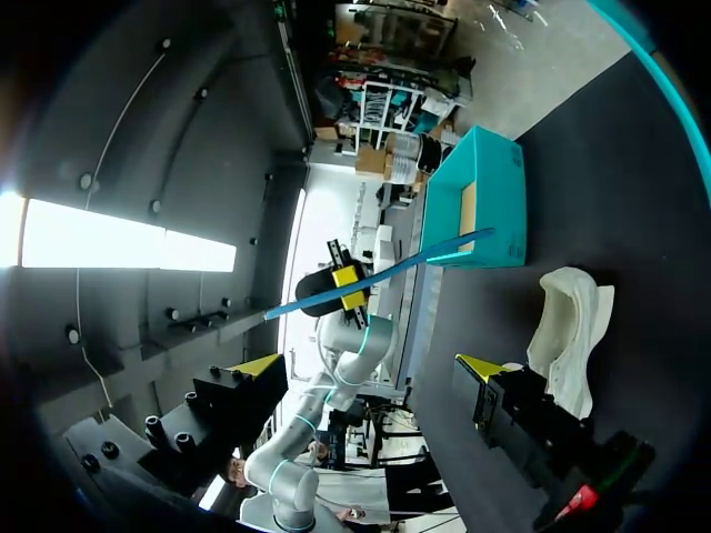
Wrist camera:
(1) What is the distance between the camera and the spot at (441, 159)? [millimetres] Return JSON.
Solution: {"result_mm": 1461}
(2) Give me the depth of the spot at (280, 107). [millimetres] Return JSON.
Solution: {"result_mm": 3023}
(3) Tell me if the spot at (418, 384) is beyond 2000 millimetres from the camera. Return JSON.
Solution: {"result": false}
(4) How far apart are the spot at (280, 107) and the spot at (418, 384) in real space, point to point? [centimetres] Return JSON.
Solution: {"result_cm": 430.6}
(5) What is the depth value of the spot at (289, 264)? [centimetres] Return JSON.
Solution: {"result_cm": 476.1}
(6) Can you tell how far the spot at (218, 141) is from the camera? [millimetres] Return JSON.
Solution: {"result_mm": 2459}
